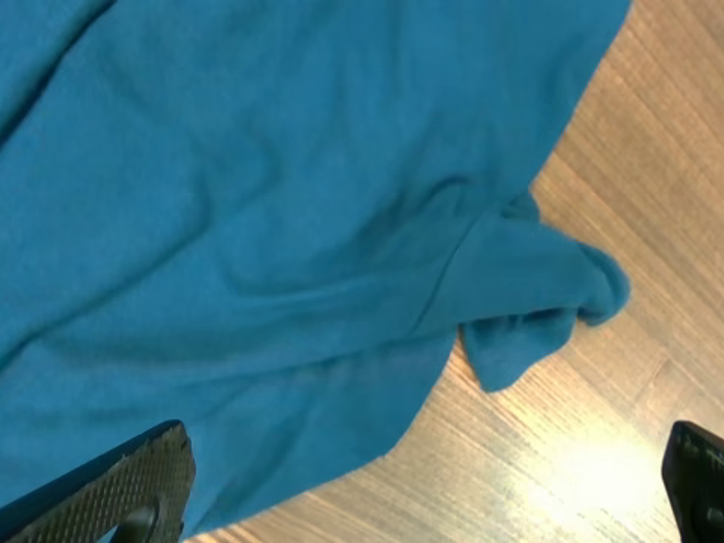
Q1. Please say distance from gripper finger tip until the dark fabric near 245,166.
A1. 15.6 centimetres

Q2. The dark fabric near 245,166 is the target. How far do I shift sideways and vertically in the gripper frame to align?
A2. 7.8 centimetres to the left, 2.2 centimetres up

